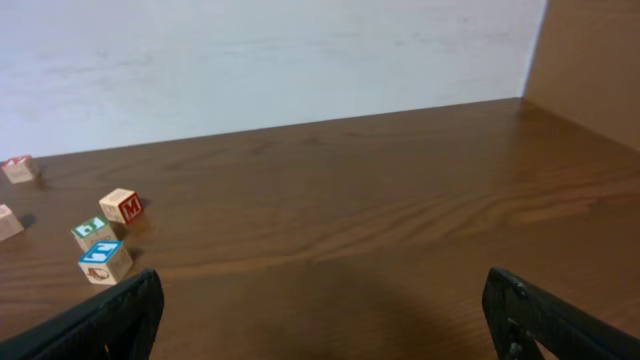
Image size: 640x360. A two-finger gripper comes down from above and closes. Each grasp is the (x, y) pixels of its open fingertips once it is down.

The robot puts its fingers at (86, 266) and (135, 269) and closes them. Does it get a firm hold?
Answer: Yes

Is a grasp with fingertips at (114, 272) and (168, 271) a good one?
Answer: No

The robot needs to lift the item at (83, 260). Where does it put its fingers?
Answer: [[87, 299], [128, 242]]

